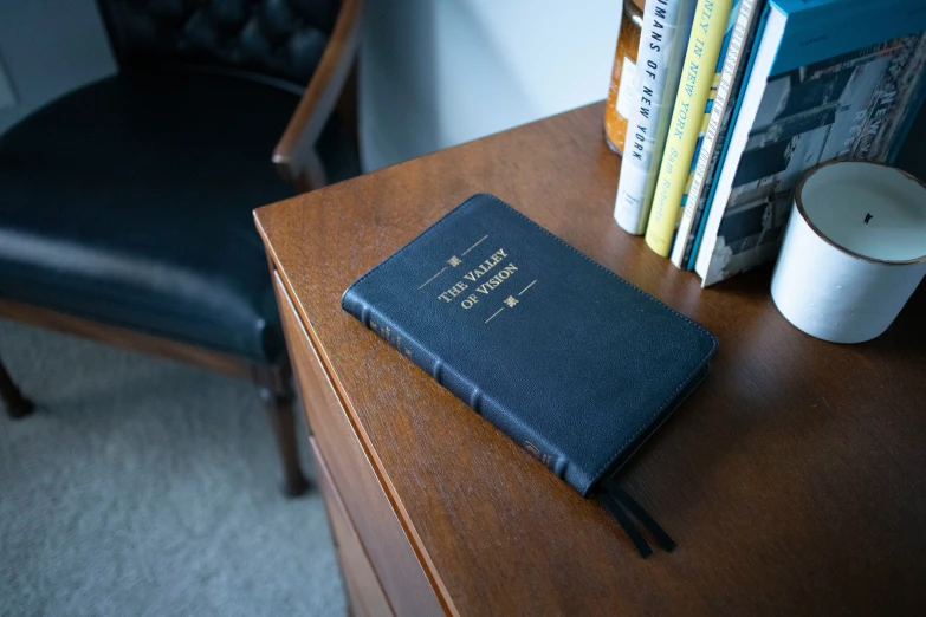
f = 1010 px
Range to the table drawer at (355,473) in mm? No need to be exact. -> 624 mm
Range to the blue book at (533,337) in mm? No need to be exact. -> 542 mm
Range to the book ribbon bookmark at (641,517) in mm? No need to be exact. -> 489 mm
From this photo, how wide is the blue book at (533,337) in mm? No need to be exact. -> 101 mm
